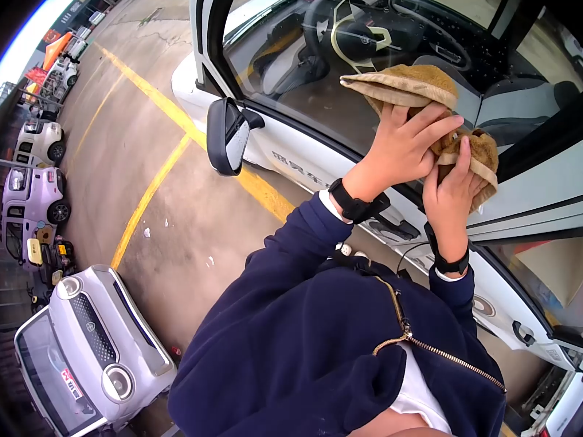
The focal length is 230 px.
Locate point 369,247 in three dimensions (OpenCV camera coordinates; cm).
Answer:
(44.0, 16.3, 121.0)

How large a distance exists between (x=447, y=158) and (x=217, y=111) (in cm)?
45.5

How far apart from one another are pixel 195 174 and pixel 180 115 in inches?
29.44

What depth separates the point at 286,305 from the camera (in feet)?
0.695

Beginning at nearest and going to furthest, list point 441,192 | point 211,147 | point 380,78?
point 380,78
point 441,192
point 211,147

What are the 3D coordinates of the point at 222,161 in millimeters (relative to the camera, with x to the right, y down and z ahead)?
(-149, -125, 461)

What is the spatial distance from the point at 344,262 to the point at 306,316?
0.293m

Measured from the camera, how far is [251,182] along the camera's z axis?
1.559 meters

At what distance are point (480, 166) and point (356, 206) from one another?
0.180 meters

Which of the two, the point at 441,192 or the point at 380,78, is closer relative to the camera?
the point at 380,78

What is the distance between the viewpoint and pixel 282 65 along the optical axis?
67.9 cm

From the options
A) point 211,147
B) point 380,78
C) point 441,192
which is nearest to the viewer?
point 380,78

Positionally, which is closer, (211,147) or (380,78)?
(380,78)

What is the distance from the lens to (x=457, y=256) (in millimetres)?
268

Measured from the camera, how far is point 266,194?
1.522 metres

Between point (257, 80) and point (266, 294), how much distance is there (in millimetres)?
736

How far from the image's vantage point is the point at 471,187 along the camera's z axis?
0.227 metres

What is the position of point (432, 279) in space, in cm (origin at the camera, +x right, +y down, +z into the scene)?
(23.7, 9.9, 31.2)

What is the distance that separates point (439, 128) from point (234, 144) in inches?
18.29

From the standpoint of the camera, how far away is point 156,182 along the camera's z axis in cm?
177.8

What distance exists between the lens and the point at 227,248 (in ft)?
5.021

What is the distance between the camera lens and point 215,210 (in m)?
1.593
